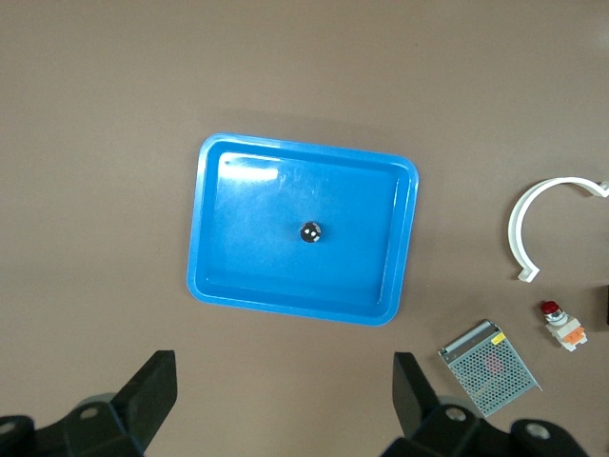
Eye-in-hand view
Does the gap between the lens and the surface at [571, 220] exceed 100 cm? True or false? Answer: false
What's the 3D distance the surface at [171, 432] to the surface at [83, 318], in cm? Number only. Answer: 24.8
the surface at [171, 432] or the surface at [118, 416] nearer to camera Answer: surface at [118, 416]
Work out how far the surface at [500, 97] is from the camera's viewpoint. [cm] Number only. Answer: 57.1
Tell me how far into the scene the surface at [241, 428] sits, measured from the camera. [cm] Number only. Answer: 63.2
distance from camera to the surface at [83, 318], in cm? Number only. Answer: 61.7
